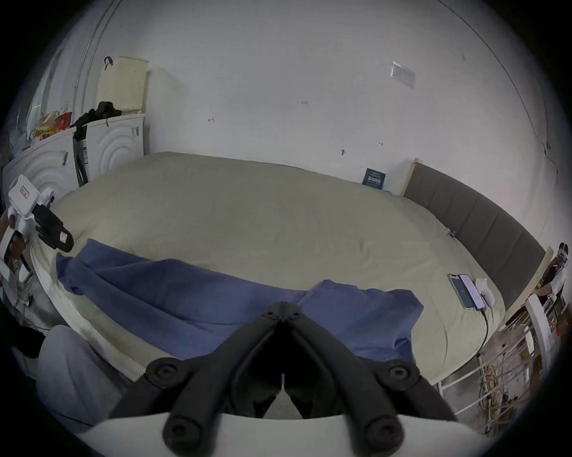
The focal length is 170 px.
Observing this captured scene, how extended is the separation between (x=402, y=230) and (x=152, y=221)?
2.667 ft

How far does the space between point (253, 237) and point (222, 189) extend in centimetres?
28.5

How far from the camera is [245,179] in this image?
2.263 ft

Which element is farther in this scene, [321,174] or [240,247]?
[321,174]

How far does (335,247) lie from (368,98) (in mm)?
1142

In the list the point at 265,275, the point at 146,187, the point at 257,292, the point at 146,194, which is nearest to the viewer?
the point at 257,292

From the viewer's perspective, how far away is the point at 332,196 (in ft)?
2.33

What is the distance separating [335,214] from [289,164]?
2.417 ft

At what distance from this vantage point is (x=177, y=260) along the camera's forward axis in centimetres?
25.3

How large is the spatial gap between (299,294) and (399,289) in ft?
0.74

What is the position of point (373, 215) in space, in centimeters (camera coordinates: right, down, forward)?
(34.2, -5.1, 61.0)

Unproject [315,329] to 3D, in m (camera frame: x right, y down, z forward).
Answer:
(0.014, 0.048, 0.071)

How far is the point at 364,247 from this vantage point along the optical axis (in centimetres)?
42.3

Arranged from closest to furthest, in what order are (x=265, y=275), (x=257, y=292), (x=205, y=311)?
(x=205, y=311)
(x=257, y=292)
(x=265, y=275)

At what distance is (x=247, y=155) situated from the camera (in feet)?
3.68

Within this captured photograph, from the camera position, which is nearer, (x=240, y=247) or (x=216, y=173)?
(x=240, y=247)

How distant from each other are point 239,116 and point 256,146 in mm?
253

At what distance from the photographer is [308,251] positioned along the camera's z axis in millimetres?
370

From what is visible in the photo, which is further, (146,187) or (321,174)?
(321,174)

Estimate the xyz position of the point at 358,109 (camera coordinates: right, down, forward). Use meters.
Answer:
(0.499, -0.822, 0.906)

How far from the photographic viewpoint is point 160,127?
97.1cm

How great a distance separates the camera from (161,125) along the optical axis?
3.158 feet

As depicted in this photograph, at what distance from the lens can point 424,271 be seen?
375 millimetres
